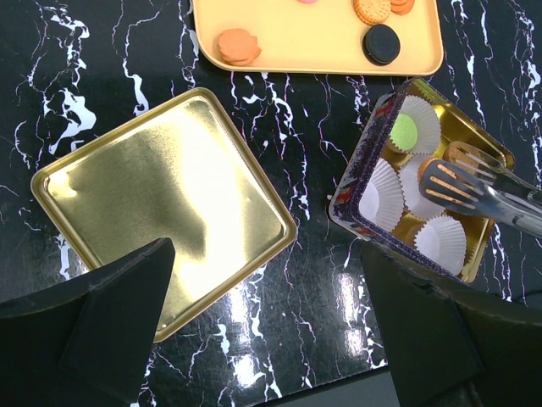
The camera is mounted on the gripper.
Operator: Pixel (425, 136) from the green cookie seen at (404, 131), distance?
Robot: 25 mm.
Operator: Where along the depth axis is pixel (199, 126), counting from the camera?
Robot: 316 mm.
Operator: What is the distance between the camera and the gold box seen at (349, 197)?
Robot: 322 mm.
